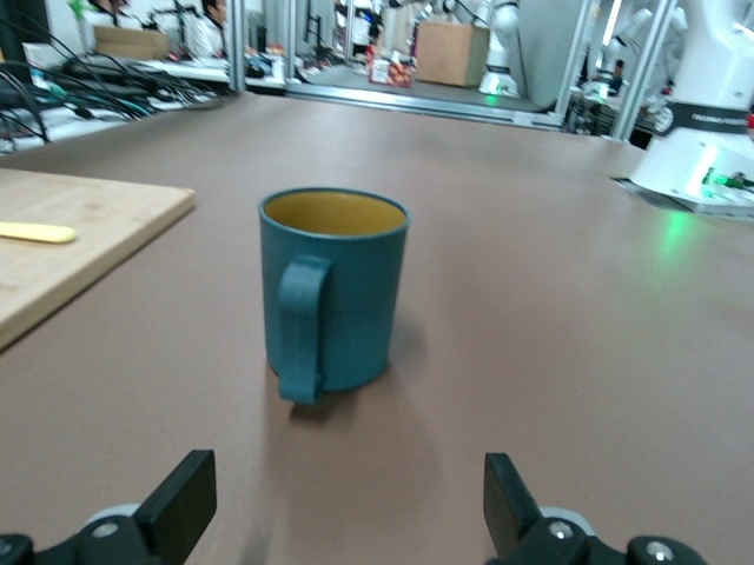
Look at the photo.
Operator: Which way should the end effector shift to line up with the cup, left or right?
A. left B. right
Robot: A.
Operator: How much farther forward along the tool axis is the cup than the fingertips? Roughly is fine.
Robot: 2 inches.
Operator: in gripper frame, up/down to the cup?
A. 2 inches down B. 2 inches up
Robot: B.
